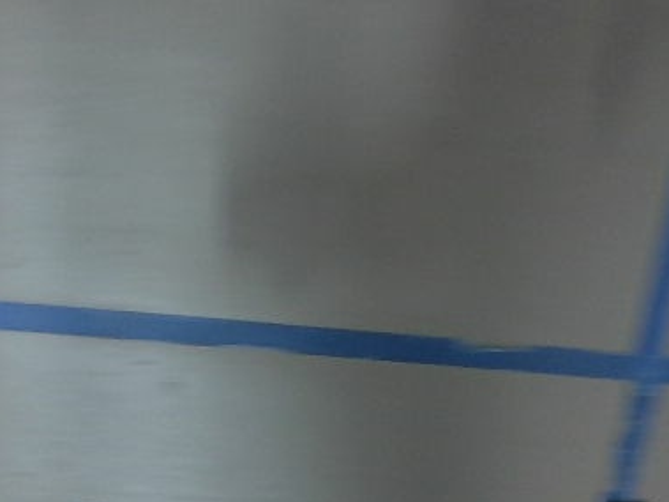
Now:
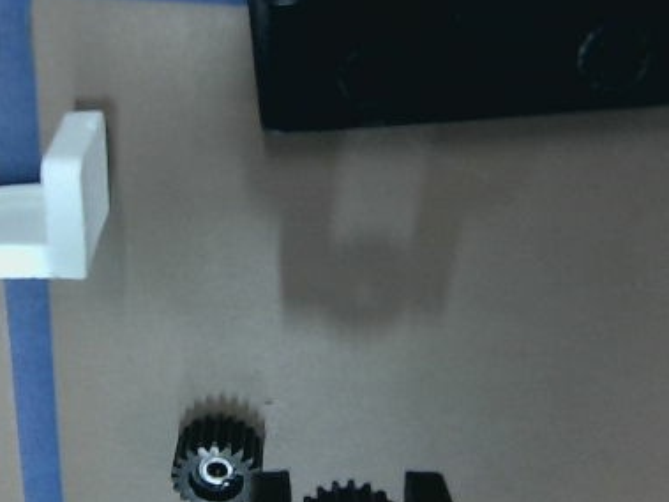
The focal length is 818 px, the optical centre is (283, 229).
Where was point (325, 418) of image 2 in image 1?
out of view
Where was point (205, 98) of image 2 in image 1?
out of view
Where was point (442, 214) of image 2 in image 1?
out of view
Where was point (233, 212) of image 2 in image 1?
out of view
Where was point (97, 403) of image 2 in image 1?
out of view
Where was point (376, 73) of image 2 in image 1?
out of view
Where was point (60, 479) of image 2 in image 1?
out of view
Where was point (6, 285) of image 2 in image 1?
out of view
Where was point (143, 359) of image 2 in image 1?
out of view
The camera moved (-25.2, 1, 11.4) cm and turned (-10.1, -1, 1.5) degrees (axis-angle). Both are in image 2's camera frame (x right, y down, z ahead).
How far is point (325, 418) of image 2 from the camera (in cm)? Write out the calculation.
Match in image 1: out of view, so can't triangulate
Depth by eye ≈ 20.1 cm
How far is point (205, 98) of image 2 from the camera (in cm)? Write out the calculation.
Match in image 1: out of view, so can't triangulate
Depth by eye ≈ 16.7 cm
